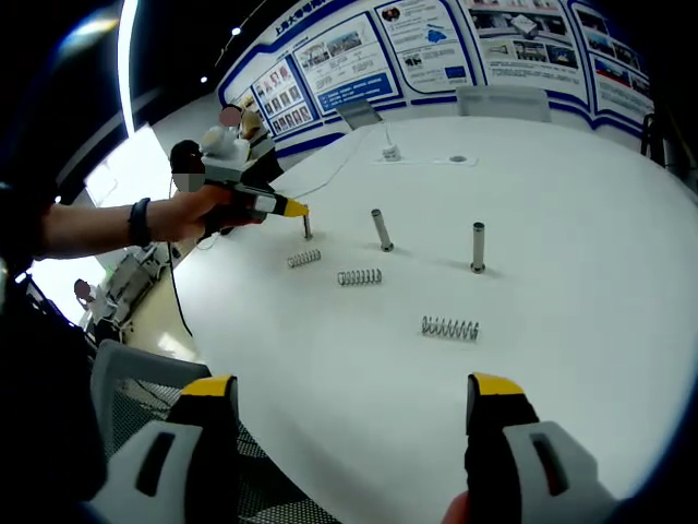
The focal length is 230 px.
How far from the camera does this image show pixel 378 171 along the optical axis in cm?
50.2

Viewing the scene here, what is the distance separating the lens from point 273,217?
526 millimetres

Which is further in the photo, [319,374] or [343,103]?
[343,103]

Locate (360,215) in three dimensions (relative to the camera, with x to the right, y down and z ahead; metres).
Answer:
(0.011, -0.093, 0.384)

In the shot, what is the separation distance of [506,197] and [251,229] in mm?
552

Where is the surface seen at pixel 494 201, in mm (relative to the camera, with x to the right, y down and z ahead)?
(216, -106, 293)

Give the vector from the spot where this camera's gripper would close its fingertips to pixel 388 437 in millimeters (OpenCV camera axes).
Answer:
(23, 67, 16)

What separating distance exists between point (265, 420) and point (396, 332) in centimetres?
15.8

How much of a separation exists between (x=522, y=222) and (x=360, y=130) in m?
1.03

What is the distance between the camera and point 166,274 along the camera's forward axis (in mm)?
2986

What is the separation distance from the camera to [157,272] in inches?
114.35

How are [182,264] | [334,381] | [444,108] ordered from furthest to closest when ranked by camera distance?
[444,108] → [182,264] → [334,381]

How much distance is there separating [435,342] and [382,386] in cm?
6.1

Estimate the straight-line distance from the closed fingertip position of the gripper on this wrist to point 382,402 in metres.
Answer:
0.06

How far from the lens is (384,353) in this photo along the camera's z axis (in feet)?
0.65

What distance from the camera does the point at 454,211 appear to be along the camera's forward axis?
0.31 meters

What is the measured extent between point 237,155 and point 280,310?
213mm

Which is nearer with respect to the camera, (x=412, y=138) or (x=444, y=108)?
(x=412, y=138)

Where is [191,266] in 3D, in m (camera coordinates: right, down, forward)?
(-0.464, -0.010, 0.537)

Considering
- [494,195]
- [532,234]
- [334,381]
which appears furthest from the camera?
[494,195]

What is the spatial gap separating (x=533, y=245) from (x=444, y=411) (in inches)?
8.46

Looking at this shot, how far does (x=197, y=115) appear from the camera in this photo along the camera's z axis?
9.474 ft

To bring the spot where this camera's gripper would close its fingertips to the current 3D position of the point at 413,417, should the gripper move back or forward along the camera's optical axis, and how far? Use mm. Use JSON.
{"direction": "forward", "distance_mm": 22}

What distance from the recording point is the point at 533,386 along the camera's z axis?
12.2 centimetres

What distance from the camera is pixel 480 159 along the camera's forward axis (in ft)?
1.33

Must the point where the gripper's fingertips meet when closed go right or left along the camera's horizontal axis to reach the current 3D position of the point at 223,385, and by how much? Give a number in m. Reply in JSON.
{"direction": "left", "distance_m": 0.067}

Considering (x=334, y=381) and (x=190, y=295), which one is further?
(x=190, y=295)
